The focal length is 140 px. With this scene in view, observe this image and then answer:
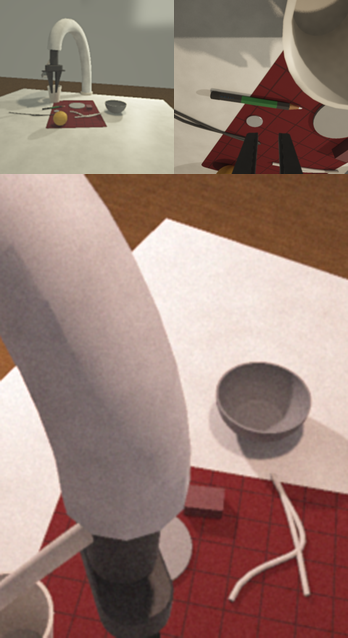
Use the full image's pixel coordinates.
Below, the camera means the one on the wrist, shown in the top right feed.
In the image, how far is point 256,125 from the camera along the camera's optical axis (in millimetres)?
226

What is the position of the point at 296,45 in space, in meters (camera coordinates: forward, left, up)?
(0.089, -0.022, 0.026)

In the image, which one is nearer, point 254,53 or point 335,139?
point 254,53

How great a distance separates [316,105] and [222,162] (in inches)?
8.97

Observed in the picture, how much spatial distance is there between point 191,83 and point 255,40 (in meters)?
0.101

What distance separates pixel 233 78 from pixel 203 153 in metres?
0.186

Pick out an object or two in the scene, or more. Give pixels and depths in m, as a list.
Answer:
- pencil [252,101]: 0.188 m
- cup [338,51]: 0.114 m
- coaster [342,121]: 0.209 m
- block [347,150]: 0.230 m
- coin [254,120]: 0.220 m

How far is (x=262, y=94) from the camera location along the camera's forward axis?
0.192m

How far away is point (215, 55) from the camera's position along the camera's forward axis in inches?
6.47

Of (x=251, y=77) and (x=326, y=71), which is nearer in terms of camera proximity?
(x=326, y=71)

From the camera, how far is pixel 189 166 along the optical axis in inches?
12.34

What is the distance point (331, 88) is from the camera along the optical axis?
0.082 metres

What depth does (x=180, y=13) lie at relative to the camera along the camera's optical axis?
14.2cm

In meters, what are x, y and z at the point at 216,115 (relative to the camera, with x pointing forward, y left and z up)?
(0.221, 0.067, -0.043)

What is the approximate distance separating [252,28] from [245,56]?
3.2cm

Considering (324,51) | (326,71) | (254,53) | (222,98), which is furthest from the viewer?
(222,98)

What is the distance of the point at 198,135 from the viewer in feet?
0.821

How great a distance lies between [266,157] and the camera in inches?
11.12
